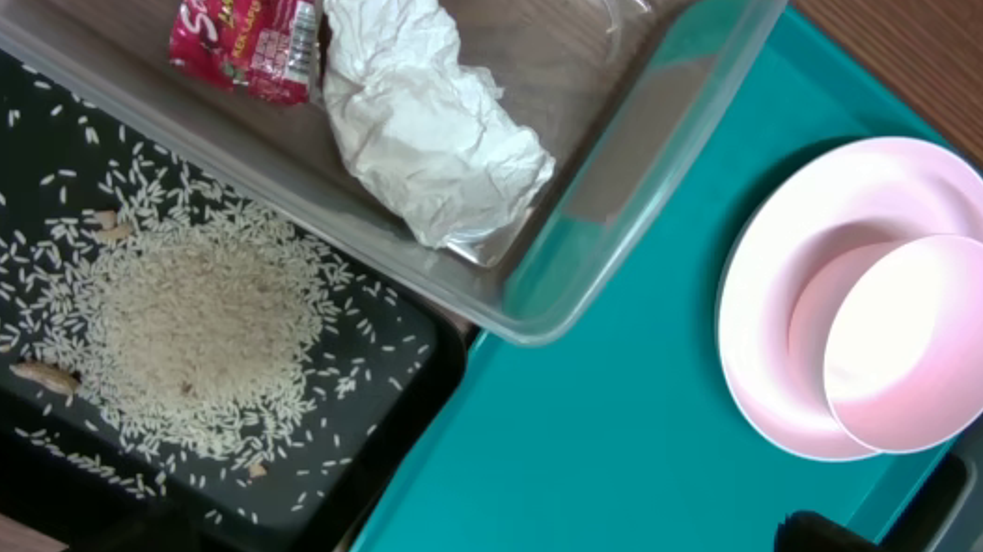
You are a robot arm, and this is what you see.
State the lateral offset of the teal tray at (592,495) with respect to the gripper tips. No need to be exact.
Right by 6 centimeters.

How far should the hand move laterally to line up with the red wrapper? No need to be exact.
Left by 10 centimeters.

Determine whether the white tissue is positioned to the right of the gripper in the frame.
Nope.

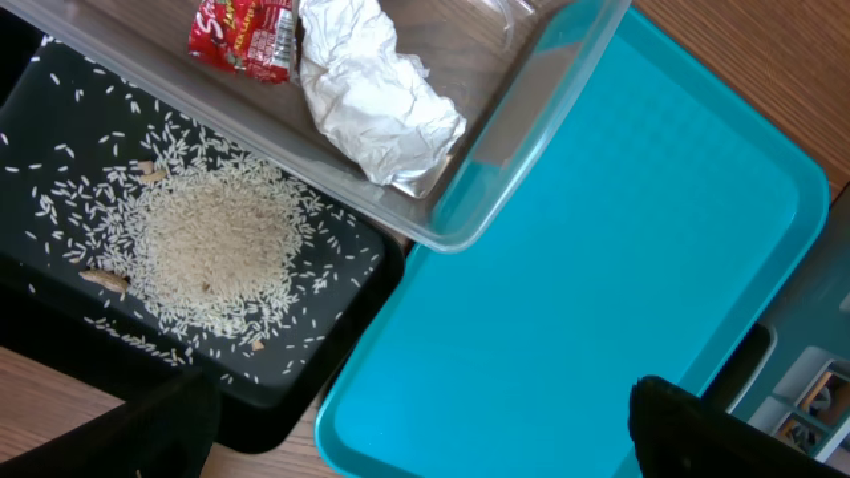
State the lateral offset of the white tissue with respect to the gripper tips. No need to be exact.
Left by 3 centimeters.

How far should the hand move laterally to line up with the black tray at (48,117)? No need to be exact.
Left by 23 centimeters.

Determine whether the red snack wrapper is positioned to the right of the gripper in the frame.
Nope.

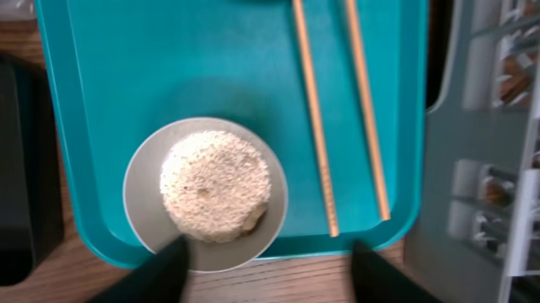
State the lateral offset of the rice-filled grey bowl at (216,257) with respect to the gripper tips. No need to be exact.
Left by 4 centimeters.

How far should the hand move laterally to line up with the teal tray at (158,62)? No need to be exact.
Left by 9 centimeters.

